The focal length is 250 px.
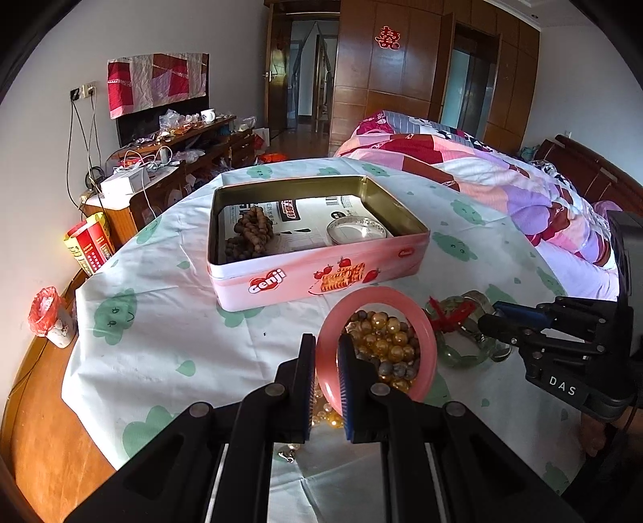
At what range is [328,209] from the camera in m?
0.31

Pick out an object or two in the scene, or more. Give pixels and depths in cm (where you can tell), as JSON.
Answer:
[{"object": "pink tin", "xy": [318, 278], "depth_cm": 19.6}, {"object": "pink bangle", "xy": [376, 348]}]

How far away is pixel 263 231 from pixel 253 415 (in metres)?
0.20

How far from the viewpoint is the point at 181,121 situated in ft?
3.39

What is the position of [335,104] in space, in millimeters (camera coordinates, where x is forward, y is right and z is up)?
(2516, 144, 2124)

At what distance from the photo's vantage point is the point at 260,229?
0.785ft

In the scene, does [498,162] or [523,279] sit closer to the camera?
[523,279]

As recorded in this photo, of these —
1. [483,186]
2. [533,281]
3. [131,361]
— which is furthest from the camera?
[483,186]

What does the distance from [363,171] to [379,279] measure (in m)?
0.28

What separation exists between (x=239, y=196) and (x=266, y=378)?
21.5 centimetres

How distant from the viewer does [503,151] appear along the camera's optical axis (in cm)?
222.2

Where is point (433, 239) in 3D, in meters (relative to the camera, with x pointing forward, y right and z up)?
(0.289, 0.139, 0.048)

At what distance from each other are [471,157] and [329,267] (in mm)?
851

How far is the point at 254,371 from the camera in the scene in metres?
0.15

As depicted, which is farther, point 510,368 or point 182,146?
point 182,146

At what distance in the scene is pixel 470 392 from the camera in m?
0.14

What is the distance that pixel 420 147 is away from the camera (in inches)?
31.23

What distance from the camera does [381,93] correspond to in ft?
7.51
